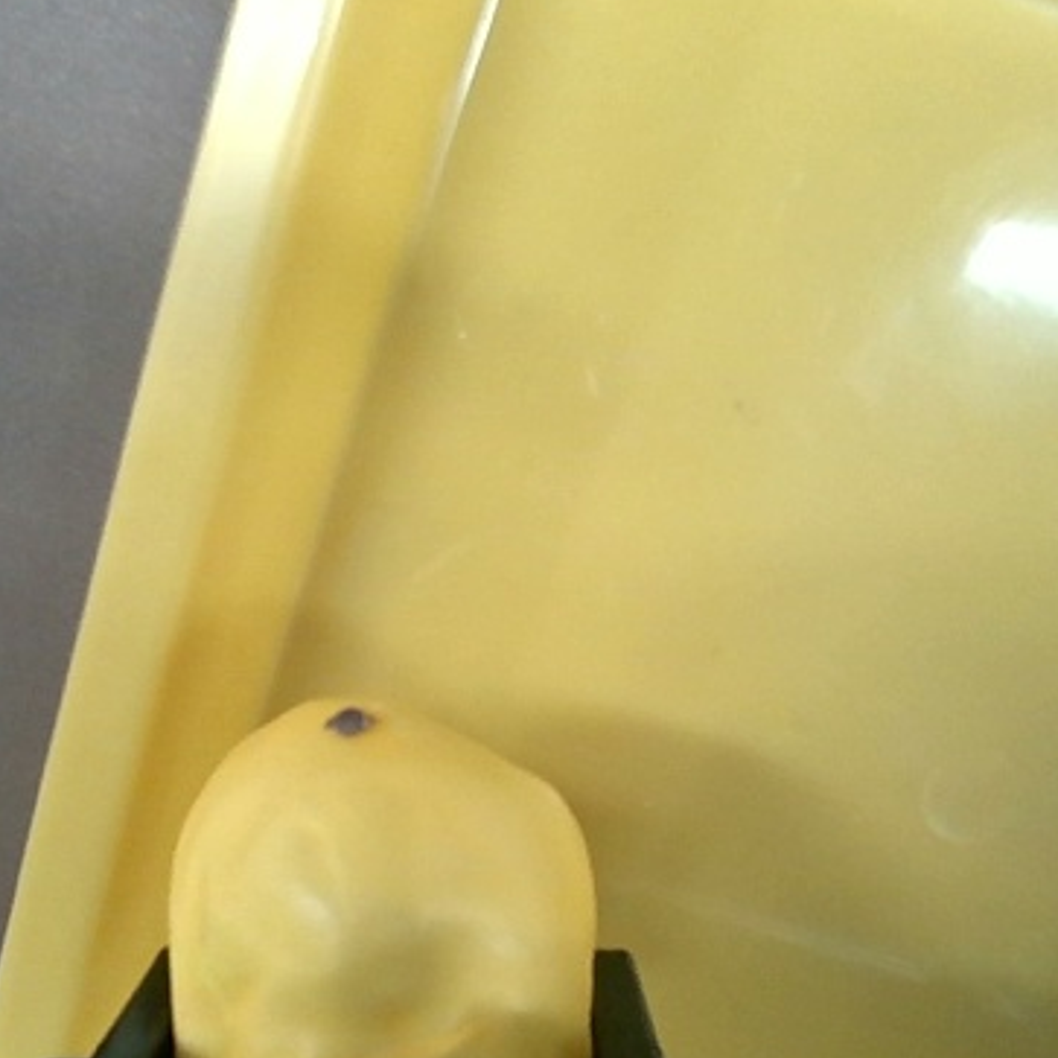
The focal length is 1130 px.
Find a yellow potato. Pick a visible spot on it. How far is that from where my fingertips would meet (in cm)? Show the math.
Where the fingertips would meet: at (395, 1057), depth ~ 16.4 cm
Yellow potato: at (374, 966), depth ~ 12.5 cm
Ahead = object depth - fingertip depth = 12.5 - 16.4 = -3.9 cm
Right of the fingertips ~ 0.0 cm
Down from the fingertips ~ -2.5 cm
Distance = sqrt(ahead**2 + right**2 + down**2) = sqrt((-3.9)**2 + 0.0**2 + (-2.5)**2) = 4.6 cm
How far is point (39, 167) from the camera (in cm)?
18.4
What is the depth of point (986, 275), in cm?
16.2
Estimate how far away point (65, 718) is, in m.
0.189
